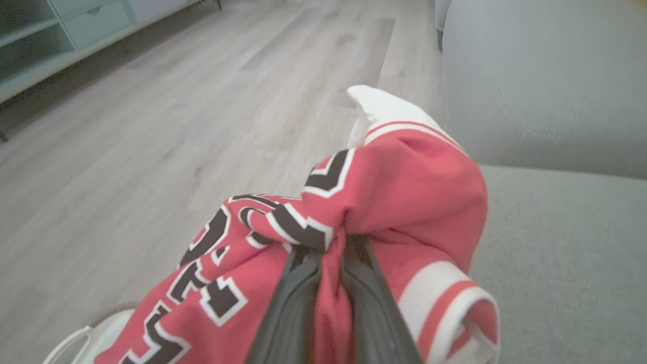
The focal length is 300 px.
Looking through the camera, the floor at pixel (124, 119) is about 130.9 cm away.
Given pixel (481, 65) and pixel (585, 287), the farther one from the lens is pixel (481, 65).
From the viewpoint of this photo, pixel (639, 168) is 40.8 cm away.
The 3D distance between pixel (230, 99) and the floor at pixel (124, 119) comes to 46.6 cm.
